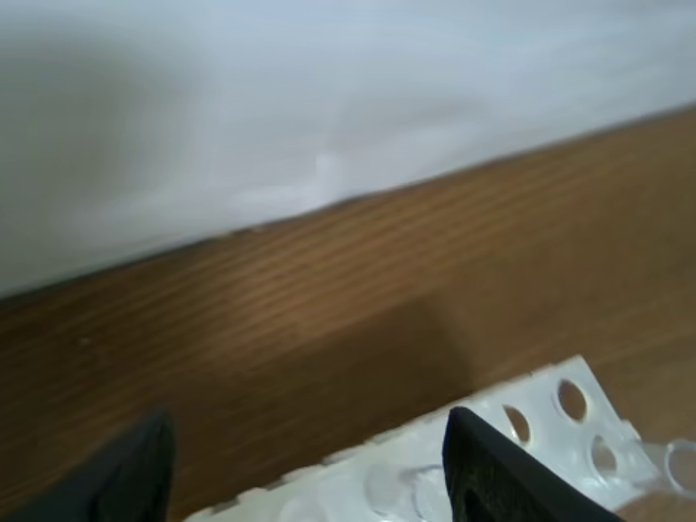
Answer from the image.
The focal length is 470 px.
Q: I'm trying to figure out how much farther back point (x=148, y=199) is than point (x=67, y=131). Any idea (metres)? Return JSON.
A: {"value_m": 0.060}
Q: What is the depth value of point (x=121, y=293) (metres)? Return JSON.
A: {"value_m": 0.260}
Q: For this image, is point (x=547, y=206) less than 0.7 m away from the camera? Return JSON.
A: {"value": true}
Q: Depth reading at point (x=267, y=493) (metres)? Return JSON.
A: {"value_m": 0.156}
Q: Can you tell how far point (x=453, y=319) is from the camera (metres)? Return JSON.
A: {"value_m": 0.307}
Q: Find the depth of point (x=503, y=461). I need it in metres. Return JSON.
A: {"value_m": 0.075}
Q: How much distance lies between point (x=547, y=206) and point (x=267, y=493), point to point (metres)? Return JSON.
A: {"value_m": 0.301}
